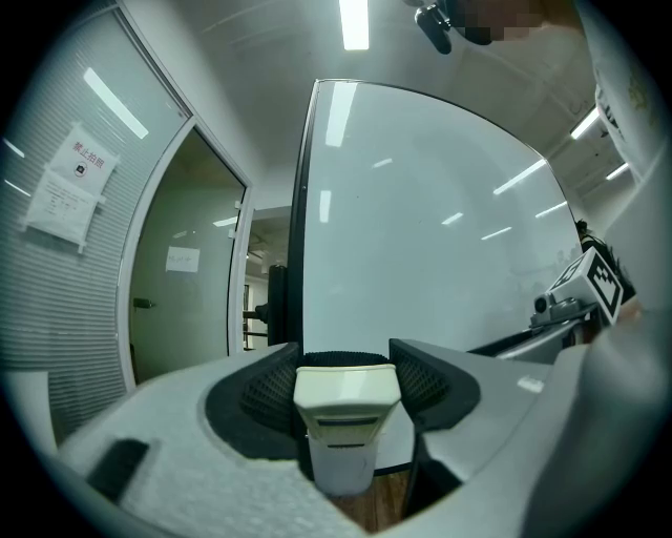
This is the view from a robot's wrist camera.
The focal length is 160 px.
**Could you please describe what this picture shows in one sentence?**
A fisheye view from a gripper shows a pale object between its dark jaws, with a large glossy white board, a glass door and ceiling lights in an indoor room behind it.

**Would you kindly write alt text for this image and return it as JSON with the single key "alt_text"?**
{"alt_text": "Wide-angle view from a gripper holding a pale object in front of a large white board, with a glass door to the left."}

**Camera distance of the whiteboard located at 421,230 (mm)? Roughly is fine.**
202

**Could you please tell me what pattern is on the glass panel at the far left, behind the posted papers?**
Fine horizontal stripes

